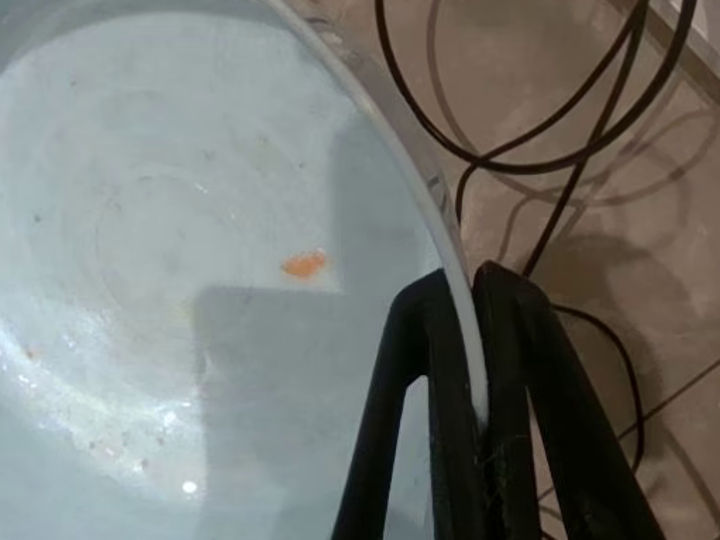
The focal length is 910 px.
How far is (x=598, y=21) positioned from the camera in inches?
27.09

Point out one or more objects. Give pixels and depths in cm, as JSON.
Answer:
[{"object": "tiny orange crumb", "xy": [302, 265], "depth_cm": 16.1}]

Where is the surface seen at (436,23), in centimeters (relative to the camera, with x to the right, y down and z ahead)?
(5.8, -18.4, 69.4)

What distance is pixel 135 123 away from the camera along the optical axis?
15.5 centimetres

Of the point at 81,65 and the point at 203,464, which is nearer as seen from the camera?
the point at 81,65

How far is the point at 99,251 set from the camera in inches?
6.63

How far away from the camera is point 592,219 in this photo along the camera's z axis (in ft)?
2.18

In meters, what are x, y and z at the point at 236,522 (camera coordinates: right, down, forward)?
(-0.024, 0.050, 0.176)

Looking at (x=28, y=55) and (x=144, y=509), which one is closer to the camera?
(x=28, y=55)

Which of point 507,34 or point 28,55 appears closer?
point 28,55

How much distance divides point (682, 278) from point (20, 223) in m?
0.57

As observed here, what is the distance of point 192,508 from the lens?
0.18 metres

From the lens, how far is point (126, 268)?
170 mm

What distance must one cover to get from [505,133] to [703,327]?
204 mm

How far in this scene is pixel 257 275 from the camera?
0.17m

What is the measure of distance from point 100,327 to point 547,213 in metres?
0.53

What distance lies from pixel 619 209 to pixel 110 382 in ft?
1.79

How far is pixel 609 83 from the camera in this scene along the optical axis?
0.68m
